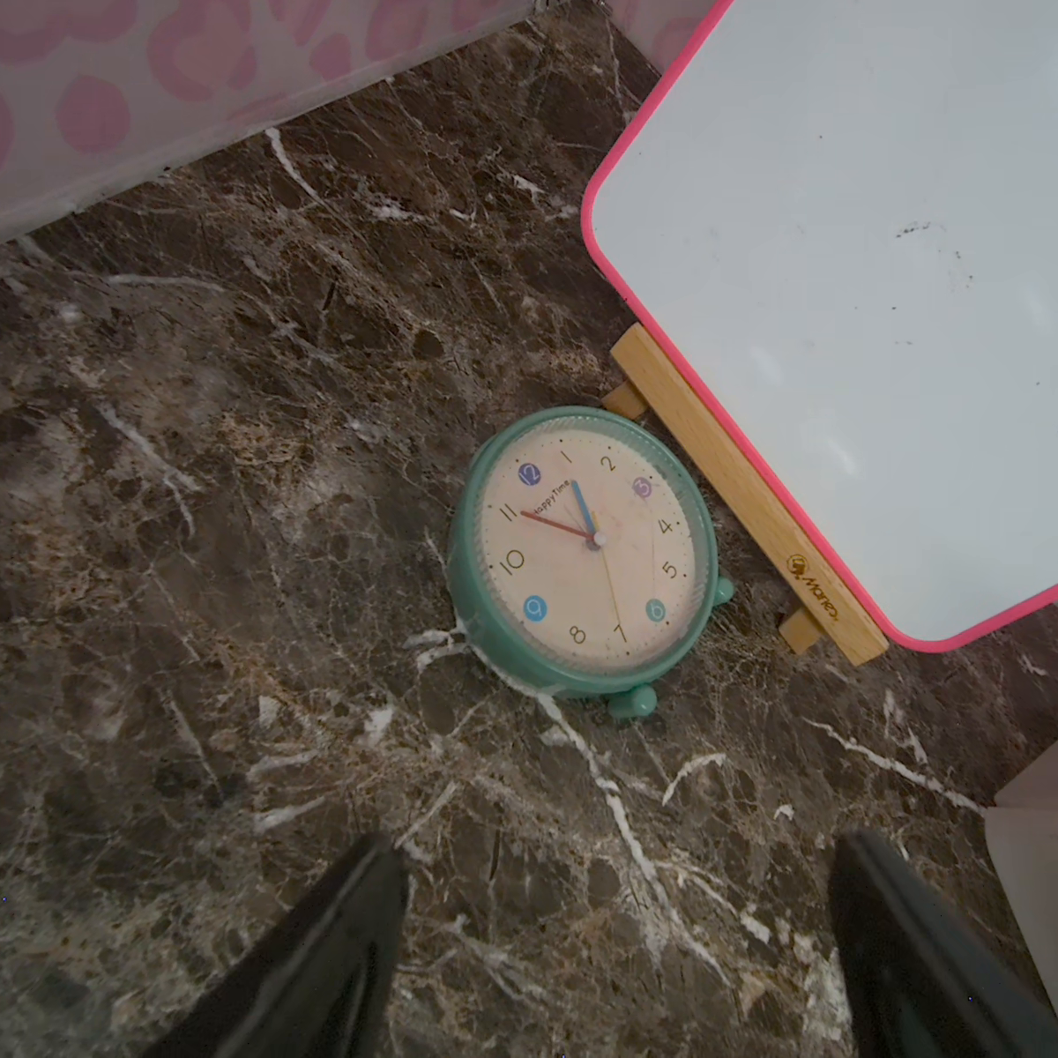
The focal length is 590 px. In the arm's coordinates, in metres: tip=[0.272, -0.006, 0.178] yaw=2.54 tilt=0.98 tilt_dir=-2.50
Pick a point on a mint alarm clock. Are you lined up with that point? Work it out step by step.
Mint alarm clock: at (583, 549)
Spot straight below the gripper: (430, 840)
Offset right in the image: about 0.046 m
Offset up in the image: about 0.109 m
Image right, in the arm's axes = (cos(yaw), sin(yaw)) = (cos(2.54), sin(2.54)) = (-0.824, 0.566)
Image up, in the arm's axes = (-sin(yaw), cos(yaw)) = (-0.566, -0.824)
Move = offset right * image right + offset up * image up = 0.046 * (-0.824, 0.566) + 0.109 * (-0.566, -0.824) = (-0.100, -0.064) m
Goal = tip + move = (0.272, -0.006) + (-0.100, -0.064) = (0.172, -0.070) m
Length of the move = sqrt((-0.100)^2 + (-0.064)^2) = 0.119 m
Lined up (within 0.02 m)? 0.119 >= 0.02, so no
